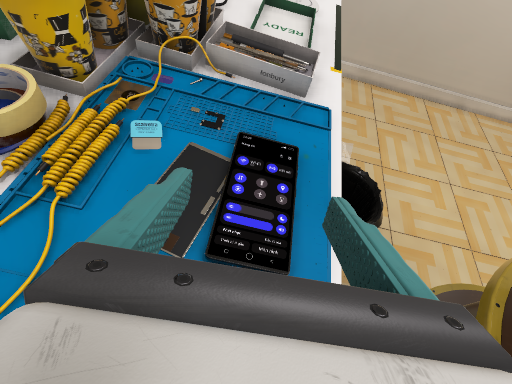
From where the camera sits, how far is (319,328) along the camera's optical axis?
0.198ft

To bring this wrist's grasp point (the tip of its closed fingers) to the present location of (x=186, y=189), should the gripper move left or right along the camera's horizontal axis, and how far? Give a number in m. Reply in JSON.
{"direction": "left", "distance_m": 0.045}

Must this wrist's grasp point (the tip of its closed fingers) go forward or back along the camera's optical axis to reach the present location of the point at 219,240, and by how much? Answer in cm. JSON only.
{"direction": "forward", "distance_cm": 5.8}

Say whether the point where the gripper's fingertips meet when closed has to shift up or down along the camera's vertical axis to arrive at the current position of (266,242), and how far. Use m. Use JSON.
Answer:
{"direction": "down", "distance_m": 0.042}

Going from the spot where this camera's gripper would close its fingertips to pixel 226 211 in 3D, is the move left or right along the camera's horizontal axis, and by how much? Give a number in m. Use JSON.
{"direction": "left", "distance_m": 0.031}

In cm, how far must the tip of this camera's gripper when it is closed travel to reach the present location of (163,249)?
11.0

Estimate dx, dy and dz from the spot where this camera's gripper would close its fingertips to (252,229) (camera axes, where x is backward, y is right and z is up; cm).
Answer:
(-7.1, -0.6, -3.1)

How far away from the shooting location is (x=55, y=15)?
0.27m

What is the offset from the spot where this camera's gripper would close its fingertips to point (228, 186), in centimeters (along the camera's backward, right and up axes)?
(-9.3, -3.1, 1.0)

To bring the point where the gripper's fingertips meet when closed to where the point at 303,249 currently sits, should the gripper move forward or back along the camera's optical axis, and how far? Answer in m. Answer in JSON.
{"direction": "forward", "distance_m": 0.080}

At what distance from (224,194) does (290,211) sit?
0.229ft

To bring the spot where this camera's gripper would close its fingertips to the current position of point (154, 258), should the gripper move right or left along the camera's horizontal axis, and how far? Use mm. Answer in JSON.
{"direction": "left", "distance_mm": 29}

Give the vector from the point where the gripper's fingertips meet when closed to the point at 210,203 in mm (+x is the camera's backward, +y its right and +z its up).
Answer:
(-88, -49, -7)

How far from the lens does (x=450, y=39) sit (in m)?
1.64

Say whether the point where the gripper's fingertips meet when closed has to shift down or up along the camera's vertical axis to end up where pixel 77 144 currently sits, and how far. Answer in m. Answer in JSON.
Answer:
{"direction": "up", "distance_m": 0.053}

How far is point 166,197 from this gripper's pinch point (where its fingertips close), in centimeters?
7.1

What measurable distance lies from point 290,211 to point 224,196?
6.9cm

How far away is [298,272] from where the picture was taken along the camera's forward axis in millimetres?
252

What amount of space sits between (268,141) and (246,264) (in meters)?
0.16

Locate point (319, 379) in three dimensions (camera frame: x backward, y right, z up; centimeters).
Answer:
(-4.8, 1.1, -3.4)
